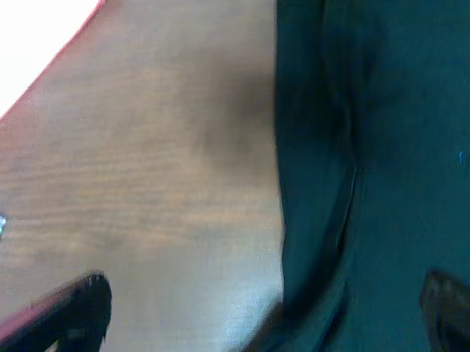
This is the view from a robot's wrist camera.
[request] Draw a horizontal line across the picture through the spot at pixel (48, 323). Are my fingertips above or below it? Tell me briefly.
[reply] The fingertips appear above the spot at pixel (48, 323) in the picture.
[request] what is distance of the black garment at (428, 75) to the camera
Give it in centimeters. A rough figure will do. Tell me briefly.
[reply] Approximately 24 centimetres.
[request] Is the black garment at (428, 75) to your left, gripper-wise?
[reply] no
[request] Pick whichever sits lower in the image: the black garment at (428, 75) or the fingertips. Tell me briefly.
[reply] The fingertips are lower in the image.
